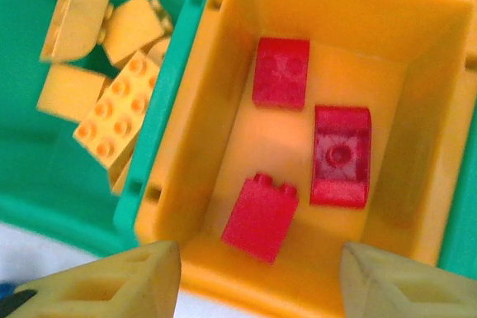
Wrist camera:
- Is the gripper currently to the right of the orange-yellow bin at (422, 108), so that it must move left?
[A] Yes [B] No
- [B] No
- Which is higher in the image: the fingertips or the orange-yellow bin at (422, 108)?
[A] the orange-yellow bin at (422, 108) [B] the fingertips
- [A] the orange-yellow bin at (422, 108)
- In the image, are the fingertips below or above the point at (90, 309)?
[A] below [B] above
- [B] above
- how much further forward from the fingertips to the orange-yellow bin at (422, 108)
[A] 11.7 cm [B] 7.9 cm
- [B] 7.9 cm
